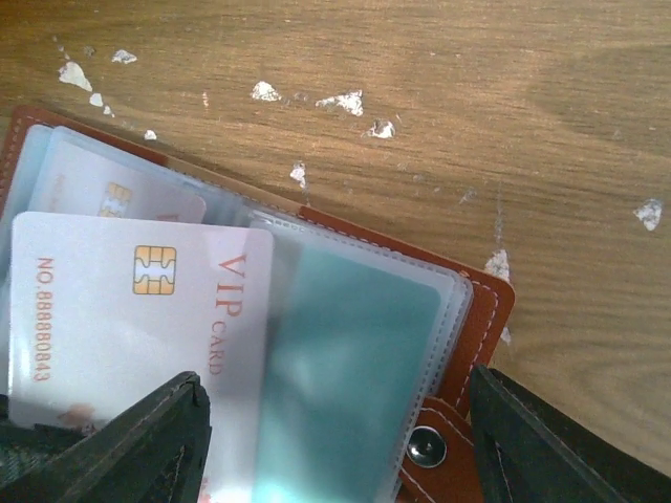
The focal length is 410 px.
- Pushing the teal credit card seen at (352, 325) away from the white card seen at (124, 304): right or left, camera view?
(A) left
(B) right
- B
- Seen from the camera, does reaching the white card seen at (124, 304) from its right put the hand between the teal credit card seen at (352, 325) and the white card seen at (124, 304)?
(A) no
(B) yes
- B
